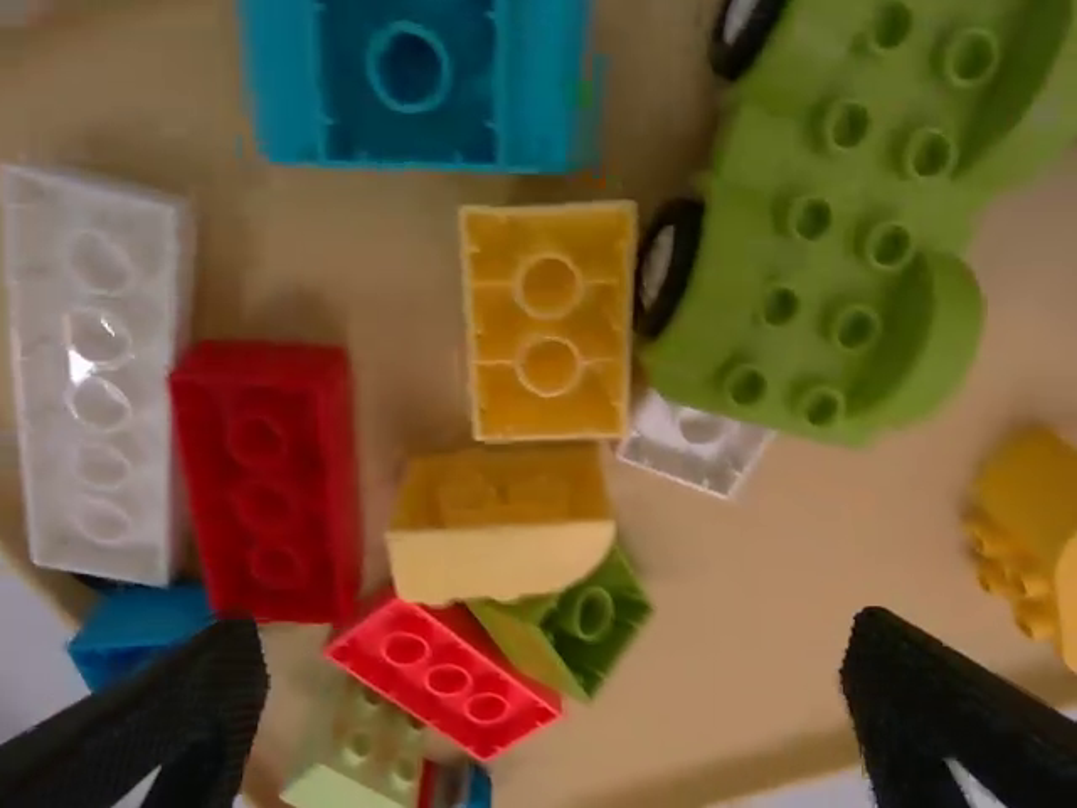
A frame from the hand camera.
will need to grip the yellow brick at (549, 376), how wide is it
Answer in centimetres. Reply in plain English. Side to side, the width of the yellow brick at (549, 376) is about 3.2 centimetres.
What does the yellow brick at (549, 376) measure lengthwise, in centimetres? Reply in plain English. From one end to the other, the yellow brick at (549, 376) is roughly 4.8 centimetres.
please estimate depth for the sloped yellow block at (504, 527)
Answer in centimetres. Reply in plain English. Along the camera's viewing axis, the sloped yellow block at (504, 527) is 14.2 centimetres out.
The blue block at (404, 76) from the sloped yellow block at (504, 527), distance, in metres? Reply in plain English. The blue block at (404, 76) and the sloped yellow block at (504, 527) are 0.089 metres apart.
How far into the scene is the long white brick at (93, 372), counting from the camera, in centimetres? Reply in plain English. The camera sees the long white brick at (93, 372) at a depth of 14.1 centimetres.
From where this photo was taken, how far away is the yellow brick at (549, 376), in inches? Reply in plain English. From the viewpoint of this photo, the yellow brick at (549, 376) is 5.4 inches away.
